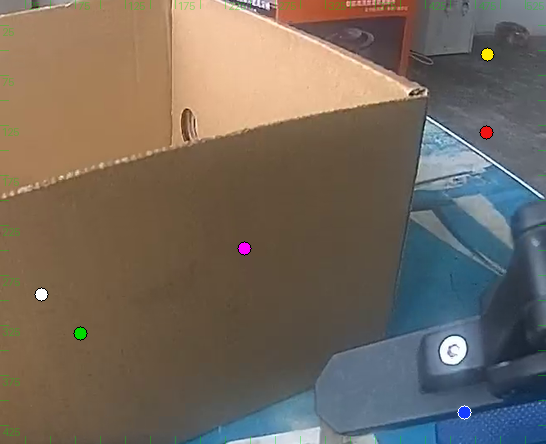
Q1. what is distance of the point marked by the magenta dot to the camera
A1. 177 mm

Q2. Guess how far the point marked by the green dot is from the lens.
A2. 160 mm

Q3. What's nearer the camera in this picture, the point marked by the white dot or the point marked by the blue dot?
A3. the point marked by the blue dot

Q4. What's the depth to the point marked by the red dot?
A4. 1662 mm

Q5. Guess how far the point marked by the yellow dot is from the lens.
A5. 2357 mm

